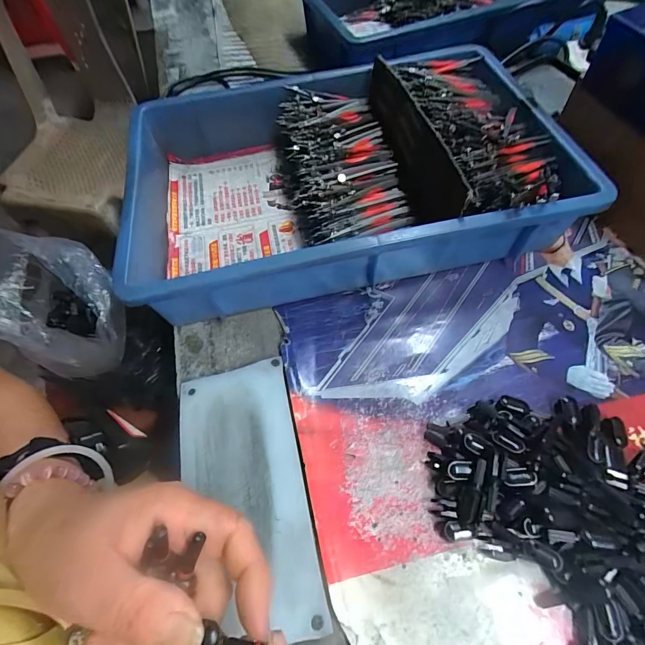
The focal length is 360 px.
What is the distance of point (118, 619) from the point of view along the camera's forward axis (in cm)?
14.6

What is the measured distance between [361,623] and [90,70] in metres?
1.363

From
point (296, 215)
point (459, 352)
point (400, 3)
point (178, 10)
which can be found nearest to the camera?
point (459, 352)

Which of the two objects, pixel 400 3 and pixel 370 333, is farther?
pixel 400 3

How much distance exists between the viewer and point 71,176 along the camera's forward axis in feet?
3.104

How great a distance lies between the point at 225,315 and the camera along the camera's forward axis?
0.360 meters

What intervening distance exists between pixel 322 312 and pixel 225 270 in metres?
0.109

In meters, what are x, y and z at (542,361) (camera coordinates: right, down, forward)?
(0.195, 0.034, 0.323)

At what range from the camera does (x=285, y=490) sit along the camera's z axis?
0.914 feet

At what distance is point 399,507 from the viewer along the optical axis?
0.273 metres

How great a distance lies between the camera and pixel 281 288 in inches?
13.31

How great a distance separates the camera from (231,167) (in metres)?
0.480

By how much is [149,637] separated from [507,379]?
0.976 ft

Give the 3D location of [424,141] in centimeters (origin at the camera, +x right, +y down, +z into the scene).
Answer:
(10.6, -18.7, 37.6)

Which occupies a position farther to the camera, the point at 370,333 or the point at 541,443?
the point at 370,333

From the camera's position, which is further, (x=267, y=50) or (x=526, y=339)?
(x=267, y=50)

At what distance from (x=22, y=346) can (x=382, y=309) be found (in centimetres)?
39.4

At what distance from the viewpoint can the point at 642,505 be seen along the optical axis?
0.813ft

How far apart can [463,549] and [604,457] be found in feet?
0.410

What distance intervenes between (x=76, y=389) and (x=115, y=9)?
2.966ft

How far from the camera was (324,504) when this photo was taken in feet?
0.902

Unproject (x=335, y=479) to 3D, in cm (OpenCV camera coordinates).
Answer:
(1.0, 12.3, 28.4)

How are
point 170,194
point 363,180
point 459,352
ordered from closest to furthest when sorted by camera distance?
point 459,352 < point 363,180 < point 170,194
